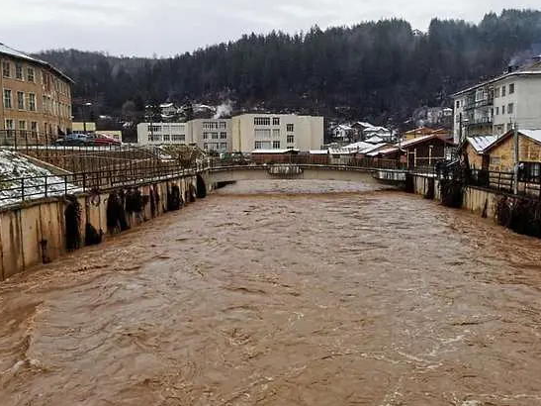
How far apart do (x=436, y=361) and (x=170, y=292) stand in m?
8.59

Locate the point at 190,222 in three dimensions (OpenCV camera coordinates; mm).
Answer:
(-4885, 1186, 33973)

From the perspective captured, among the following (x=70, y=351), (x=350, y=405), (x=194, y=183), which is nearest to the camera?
(x=350, y=405)

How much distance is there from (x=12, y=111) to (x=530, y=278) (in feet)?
157

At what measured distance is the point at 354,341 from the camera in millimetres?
12237

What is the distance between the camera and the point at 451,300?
15.5m

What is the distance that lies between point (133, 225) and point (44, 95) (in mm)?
32852

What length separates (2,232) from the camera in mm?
18389

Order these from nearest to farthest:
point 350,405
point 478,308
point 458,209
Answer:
point 350,405 → point 478,308 → point 458,209

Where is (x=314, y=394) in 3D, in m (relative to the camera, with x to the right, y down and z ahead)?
(0.77, 3.41, 9.75)

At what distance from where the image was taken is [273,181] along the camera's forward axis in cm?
7648

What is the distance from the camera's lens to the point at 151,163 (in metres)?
47.0

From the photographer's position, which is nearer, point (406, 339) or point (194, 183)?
point (406, 339)

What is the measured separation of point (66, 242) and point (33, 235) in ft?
8.92

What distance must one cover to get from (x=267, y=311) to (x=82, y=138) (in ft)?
141

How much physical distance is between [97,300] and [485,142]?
106 feet

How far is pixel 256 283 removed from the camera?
57.5 ft

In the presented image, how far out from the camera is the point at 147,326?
13.6 m

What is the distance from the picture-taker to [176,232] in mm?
29513

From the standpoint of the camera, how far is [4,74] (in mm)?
50767

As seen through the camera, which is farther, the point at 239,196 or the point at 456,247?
the point at 239,196

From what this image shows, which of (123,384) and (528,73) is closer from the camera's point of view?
(123,384)

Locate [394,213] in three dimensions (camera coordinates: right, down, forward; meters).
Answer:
(8.36, 0.71, 37.02)
